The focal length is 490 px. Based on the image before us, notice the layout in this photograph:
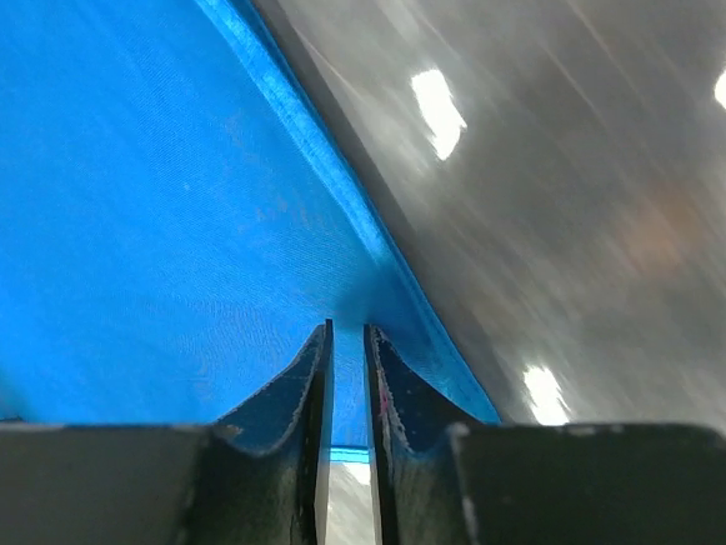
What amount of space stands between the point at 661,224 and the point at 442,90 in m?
0.05

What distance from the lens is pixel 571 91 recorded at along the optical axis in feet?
0.30

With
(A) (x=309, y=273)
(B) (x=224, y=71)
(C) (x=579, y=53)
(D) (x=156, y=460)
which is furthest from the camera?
(A) (x=309, y=273)

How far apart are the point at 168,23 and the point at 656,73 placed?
0.11 m

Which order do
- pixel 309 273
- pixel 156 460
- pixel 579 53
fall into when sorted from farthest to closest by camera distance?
1. pixel 309 273
2. pixel 579 53
3. pixel 156 460

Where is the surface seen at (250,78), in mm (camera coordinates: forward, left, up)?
(117, 27, 47)

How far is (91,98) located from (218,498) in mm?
146

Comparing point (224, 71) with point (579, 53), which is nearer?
point (579, 53)

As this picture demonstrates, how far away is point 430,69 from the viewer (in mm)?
100

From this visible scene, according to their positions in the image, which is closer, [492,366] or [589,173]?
[589,173]

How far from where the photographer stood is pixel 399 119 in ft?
0.36

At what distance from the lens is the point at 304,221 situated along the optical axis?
134mm

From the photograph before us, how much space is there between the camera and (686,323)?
0.349 feet

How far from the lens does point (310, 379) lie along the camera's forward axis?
10.2 centimetres

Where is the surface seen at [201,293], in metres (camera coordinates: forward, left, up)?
(0.174, 0.058, -0.007)

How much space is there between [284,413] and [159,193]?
0.10 meters

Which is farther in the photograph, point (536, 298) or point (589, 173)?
point (536, 298)

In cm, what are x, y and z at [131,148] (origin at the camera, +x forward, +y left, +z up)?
(15.0, 7.2, 3.9)

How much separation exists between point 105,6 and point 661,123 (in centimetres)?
13.3

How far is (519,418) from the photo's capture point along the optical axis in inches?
5.71

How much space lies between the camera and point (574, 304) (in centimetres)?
11.6

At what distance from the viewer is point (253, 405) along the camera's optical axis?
88mm

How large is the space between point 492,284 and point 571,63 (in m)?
0.05
